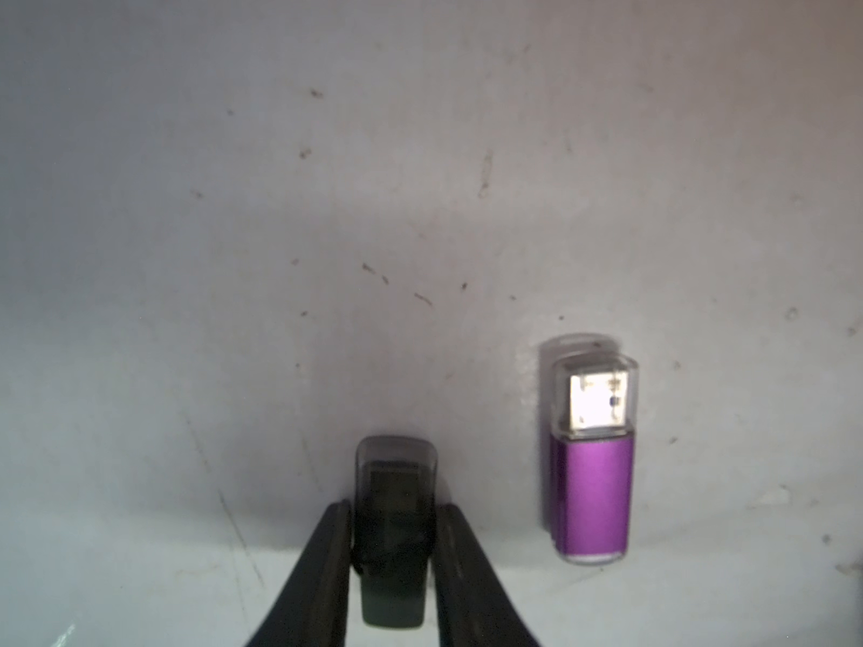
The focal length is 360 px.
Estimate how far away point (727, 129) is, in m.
0.065
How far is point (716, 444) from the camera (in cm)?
8.5
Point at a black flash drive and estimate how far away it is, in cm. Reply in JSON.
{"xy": [389, 598], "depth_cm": 9.0}
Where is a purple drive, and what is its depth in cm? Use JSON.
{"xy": [594, 378], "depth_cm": 7.6}
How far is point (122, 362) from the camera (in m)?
0.087
